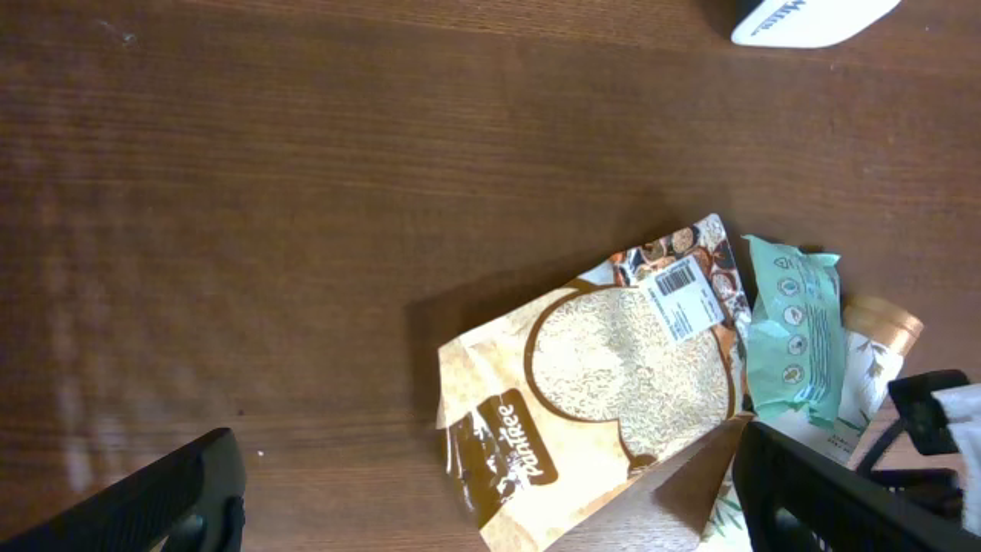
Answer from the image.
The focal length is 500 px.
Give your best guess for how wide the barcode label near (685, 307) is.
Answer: 39mm or so.
